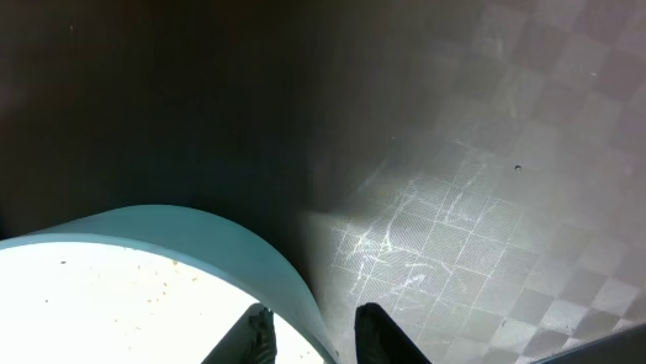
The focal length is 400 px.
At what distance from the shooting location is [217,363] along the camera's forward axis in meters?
0.064

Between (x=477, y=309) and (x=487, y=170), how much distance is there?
1.91 inches

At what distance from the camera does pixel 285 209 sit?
124 mm

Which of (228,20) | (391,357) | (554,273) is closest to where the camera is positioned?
(391,357)

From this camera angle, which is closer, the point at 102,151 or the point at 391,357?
the point at 391,357

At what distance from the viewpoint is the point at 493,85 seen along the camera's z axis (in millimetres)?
113

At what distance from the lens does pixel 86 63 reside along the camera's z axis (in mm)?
110

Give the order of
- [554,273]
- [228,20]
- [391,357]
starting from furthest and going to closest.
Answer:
1. [554,273]
2. [228,20]
3. [391,357]

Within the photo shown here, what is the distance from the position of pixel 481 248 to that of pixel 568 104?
0.162ft

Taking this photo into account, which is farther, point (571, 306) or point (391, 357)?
point (571, 306)

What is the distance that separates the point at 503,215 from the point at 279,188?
70mm

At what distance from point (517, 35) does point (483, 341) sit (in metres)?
0.100

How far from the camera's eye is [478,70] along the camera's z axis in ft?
0.366

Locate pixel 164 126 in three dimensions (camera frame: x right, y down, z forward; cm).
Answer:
(-4.7, -1.6, 11.6)

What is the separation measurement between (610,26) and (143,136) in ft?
0.437

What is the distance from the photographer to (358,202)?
12.4 centimetres

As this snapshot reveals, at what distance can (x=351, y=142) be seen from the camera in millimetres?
118

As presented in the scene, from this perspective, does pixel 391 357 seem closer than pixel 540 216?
Yes

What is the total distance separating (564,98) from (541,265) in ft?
0.175

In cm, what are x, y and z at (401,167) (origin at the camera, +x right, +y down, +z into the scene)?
(2.3, -0.4, 12.0)

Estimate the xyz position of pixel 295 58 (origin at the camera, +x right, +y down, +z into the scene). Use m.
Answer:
(-0.008, -0.034, 0.110)

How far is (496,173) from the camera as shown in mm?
121

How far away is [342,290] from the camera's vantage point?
0.438 feet
